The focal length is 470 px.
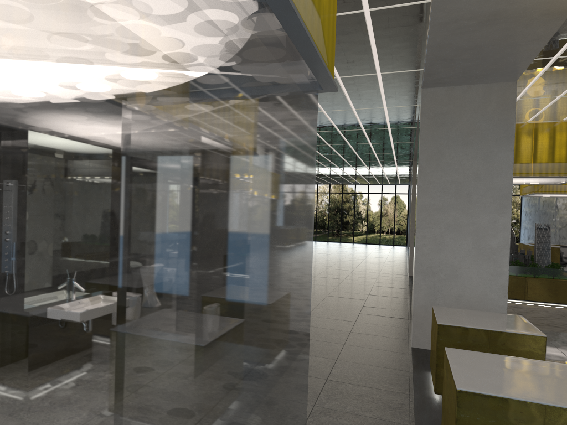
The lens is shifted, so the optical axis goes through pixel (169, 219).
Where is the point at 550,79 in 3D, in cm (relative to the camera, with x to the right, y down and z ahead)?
(860, -315, 1063)

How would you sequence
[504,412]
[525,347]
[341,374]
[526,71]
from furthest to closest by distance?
1. [526,71]
2. [341,374]
3. [525,347]
4. [504,412]

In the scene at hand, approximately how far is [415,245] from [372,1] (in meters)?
5.11

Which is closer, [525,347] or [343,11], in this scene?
[525,347]

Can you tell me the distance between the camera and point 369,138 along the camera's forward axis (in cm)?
1925

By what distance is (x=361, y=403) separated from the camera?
678 centimetres

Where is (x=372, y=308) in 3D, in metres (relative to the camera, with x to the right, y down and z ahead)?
(5.96, 2.61, 13.85)

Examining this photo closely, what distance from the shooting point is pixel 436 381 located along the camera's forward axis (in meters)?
6.96

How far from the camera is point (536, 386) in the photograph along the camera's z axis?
4.39 meters

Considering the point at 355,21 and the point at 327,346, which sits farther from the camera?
the point at 327,346

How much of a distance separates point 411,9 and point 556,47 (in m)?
3.61

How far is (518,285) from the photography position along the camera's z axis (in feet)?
51.6

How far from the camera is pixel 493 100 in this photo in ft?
30.2

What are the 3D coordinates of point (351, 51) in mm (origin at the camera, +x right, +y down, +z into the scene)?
(3592, -3284, 9234)

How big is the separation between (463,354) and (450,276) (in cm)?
481

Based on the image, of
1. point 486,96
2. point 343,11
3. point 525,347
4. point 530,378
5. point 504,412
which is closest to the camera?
point 504,412

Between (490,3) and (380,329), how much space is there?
7.67m

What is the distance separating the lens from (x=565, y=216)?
2966 cm

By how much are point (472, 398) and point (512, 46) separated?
5817 mm

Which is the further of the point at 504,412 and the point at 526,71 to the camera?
the point at 526,71

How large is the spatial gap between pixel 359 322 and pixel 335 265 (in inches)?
550

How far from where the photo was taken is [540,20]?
628 centimetres

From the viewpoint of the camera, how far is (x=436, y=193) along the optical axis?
9.63m
